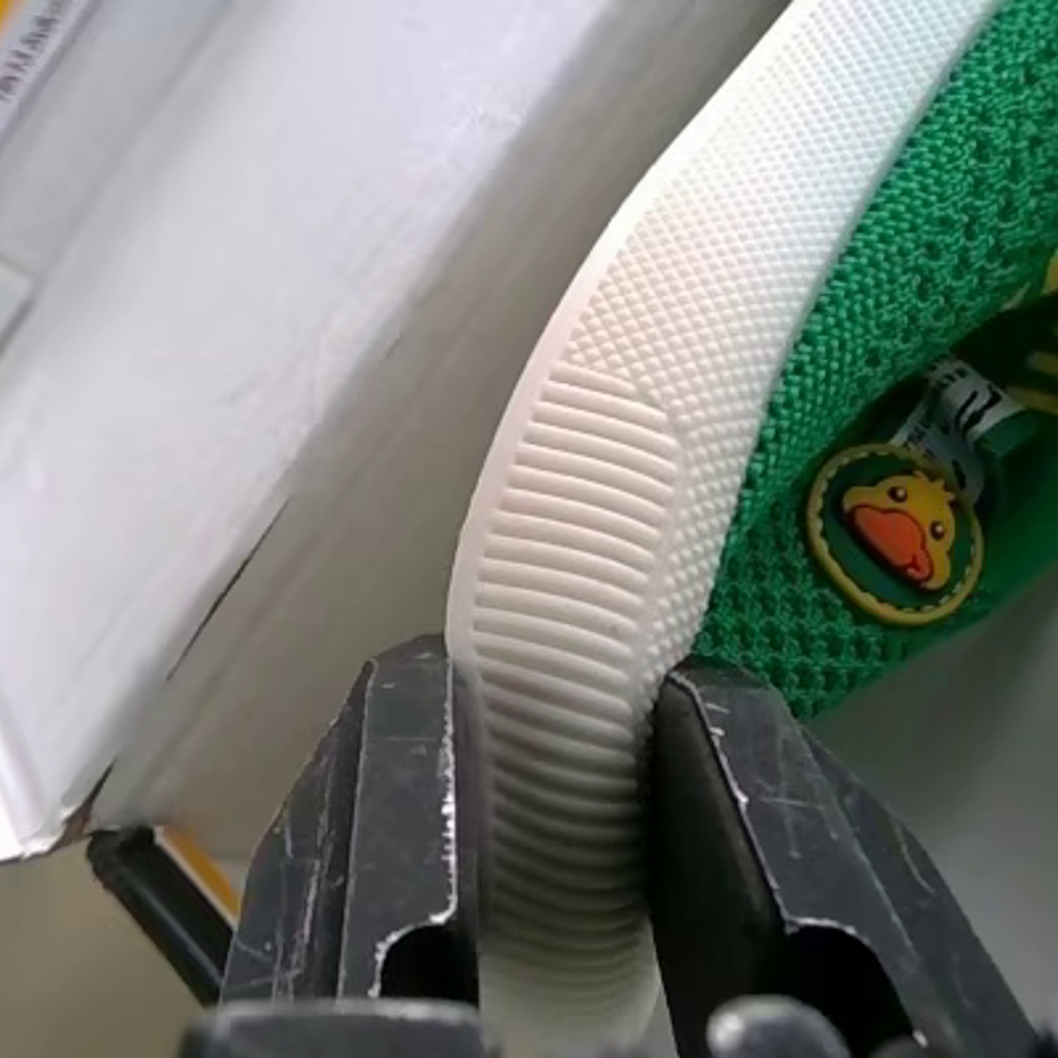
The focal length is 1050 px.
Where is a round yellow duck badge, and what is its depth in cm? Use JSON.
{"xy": [897, 540], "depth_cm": 13.5}
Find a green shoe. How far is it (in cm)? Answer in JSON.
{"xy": [945, 226], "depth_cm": 11.1}
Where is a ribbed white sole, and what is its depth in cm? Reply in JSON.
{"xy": [609, 482], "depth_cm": 8.8}
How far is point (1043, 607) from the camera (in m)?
0.140
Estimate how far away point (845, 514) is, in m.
0.134
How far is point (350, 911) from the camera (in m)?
0.062
